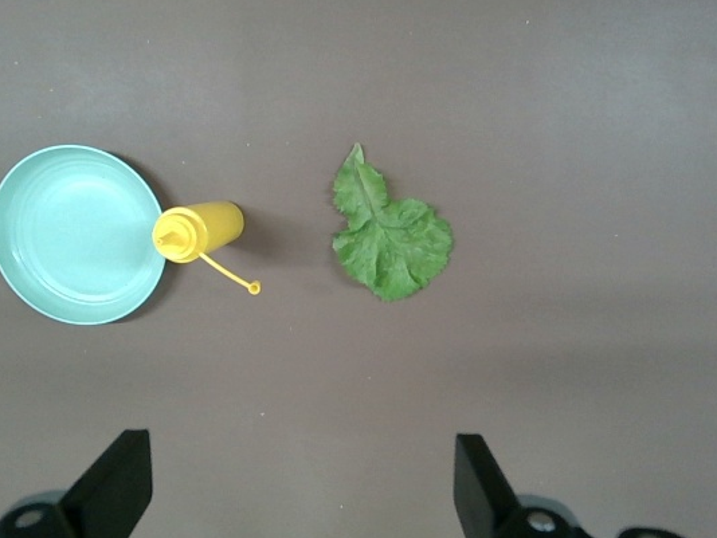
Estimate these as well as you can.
From this vantage point, how far off is the surface at x=114, y=118?
Answer: Maybe 21.8 inches.
Estimate the distance that separates the surface at x=259, y=434 and the green lettuce leaf seen at x=390, y=232.
Answer: The distance is about 11.3 inches.
Work out how far the green lettuce leaf seen at x=390, y=232 is from the camera's viewpoint.
Answer: That's 22.2 inches.
